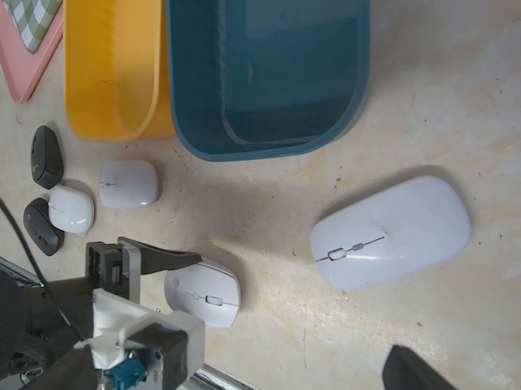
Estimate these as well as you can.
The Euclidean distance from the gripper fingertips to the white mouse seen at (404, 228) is 0.16 m.
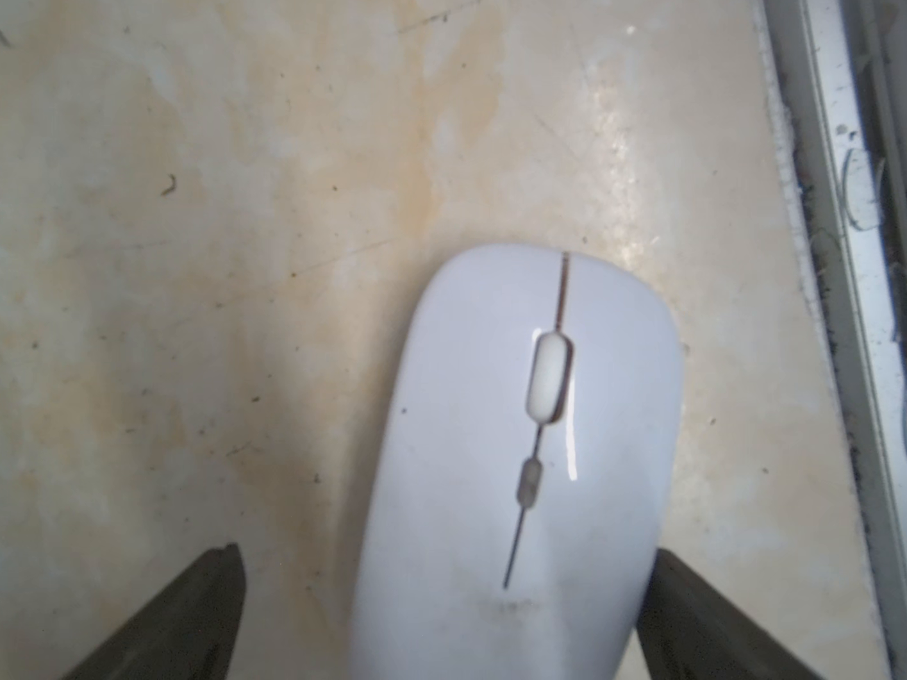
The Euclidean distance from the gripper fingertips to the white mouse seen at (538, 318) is 0.06 m.
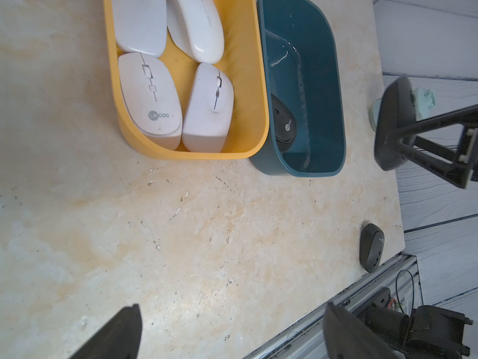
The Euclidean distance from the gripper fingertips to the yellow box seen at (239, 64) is 0.27 m.
